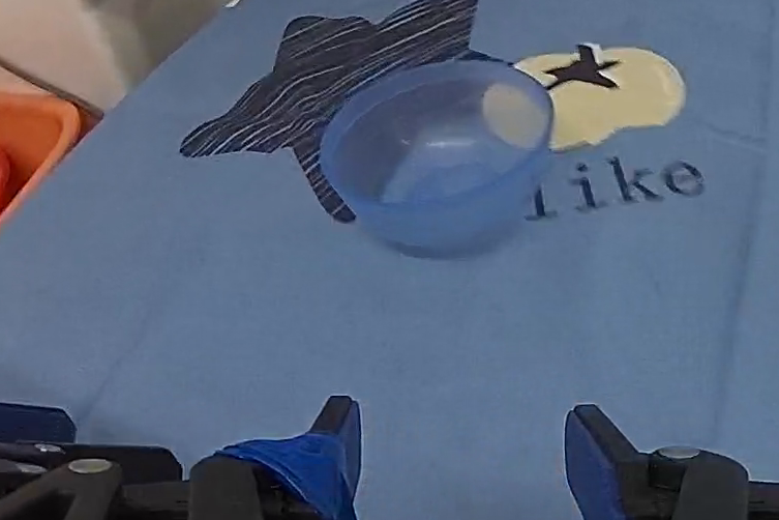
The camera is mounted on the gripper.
(1) Which is farther out, the orange bucket at (36, 130) or the translucent blue bowl?
Solution: I think the orange bucket.
(2) need width of the translucent blue bowl
No need to be exact.
Solution: 4 inches, roughly.
